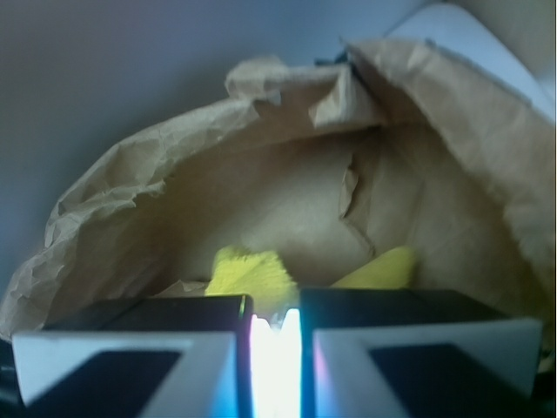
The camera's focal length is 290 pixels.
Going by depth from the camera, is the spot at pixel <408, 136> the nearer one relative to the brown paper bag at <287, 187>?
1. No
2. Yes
2. Yes

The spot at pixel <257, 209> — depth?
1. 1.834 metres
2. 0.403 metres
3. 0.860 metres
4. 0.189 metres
4. 0.189 metres

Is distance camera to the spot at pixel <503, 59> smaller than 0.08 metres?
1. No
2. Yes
1. No

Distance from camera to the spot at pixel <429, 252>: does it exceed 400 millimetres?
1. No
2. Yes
1. No

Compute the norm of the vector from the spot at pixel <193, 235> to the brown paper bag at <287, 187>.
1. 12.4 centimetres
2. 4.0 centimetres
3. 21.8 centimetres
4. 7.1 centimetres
4. 7.1 centimetres

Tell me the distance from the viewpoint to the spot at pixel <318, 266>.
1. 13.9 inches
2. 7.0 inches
2. 7.0 inches

